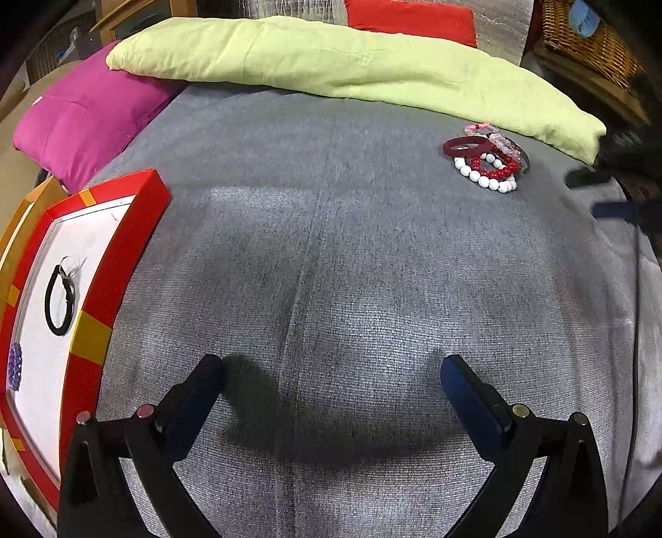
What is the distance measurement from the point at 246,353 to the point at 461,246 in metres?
0.13

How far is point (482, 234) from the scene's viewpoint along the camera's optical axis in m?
0.14

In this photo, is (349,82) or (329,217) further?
(349,82)

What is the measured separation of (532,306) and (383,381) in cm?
10.3

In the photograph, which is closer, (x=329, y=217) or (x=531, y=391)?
(x=531, y=391)

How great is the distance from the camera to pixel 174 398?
0.224 ft

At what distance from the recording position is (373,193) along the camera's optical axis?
0.538 feet

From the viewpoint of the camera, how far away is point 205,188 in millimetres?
173

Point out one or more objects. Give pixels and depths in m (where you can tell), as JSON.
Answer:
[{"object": "black hair tie", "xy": [59, 299]}, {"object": "magenta cushion", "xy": [83, 123]}, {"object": "red-framed box", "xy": [123, 231], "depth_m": 0.117}, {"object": "wicker basket", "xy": [587, 37]}, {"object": "pale green cushion", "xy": [352, 62]}]

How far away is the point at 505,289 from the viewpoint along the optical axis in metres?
0.12

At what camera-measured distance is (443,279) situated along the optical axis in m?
0.13

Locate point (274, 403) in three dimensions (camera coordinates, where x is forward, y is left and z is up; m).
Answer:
(0.099, 0.024, -0.052)

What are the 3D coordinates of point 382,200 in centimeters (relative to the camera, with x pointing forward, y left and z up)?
(16.0, -3.5, 5.6)

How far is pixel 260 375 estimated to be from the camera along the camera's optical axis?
105 millimetres

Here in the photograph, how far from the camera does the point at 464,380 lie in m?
0.08

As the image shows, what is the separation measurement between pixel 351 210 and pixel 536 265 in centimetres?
13.4

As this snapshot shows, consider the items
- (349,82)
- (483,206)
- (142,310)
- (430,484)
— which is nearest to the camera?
(430,484)

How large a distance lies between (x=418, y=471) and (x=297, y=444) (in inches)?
2.10
